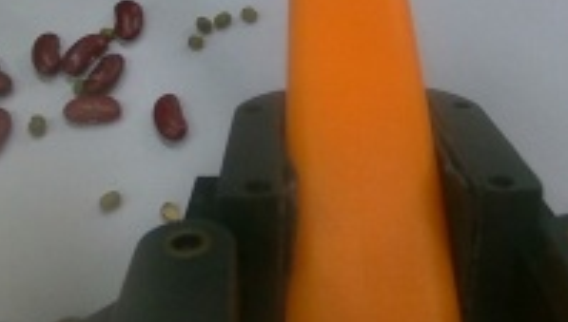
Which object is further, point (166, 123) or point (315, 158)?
point (166, 123)

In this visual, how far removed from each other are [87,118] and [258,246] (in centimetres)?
10.9

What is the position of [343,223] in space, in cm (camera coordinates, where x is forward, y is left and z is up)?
(8.0, -0.8, -0.8)

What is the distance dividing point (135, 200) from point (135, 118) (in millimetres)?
26

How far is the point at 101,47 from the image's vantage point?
185 millimetres

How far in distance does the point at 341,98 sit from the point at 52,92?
11.8cm

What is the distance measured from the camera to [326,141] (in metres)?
0.09

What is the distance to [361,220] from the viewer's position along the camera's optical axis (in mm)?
81

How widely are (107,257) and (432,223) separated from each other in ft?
0.31

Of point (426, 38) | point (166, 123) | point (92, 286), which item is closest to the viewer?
point (92, 286)

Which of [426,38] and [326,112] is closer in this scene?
[326,112]

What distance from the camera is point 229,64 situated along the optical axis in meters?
0.18

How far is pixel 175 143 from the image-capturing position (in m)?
0.17

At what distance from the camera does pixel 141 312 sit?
6.2cm

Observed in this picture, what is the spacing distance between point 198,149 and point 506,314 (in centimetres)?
10.5

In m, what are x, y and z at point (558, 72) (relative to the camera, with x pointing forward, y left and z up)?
(0.185, -0.084, 0.027)

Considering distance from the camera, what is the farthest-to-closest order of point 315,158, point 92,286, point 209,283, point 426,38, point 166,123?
1. point 426,38
2. point 166,123
3. point 92,286
4. point 315,158
5. point 209,283

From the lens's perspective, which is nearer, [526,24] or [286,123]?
[286,123]

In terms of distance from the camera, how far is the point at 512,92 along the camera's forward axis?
0.593 ft

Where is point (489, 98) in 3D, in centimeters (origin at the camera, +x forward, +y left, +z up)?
(17.9, -6.0, 1.9)

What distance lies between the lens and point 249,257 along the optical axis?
0.254 ft

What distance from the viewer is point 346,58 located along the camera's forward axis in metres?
0.09

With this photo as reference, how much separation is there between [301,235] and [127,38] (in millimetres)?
126
